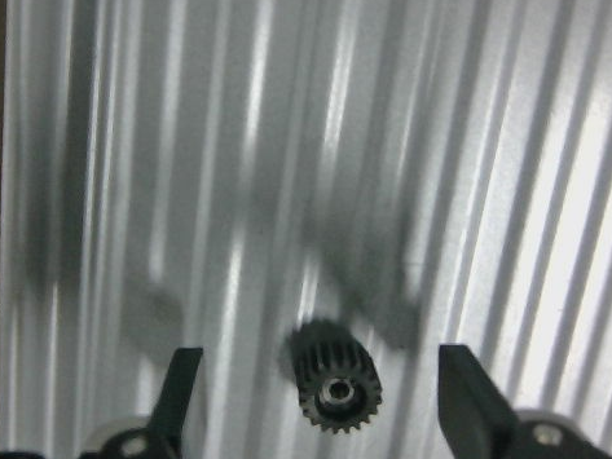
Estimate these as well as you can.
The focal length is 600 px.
The alignment correction needed for the bearing gear at <337, 392> in the tool frame is 0.004 m to the right and 0.004 m down.
Horizontally, the ribbed metal tray at <247, 109> is offset from the gripper to the left.
